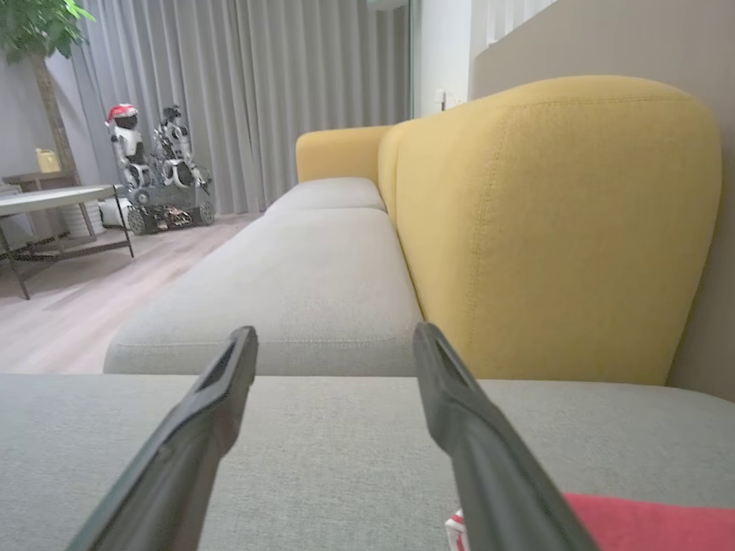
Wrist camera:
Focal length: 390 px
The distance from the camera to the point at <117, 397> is 40 cm.
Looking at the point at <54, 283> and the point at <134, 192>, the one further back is the point at <134, 192>.
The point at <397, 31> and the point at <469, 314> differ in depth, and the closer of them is the point at <469, 314>.
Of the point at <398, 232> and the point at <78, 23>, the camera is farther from the point at <78, 23>.
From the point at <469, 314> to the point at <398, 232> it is 84 cm.
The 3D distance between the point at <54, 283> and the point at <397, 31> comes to 314 cm.
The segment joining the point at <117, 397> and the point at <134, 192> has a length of 320 cm.
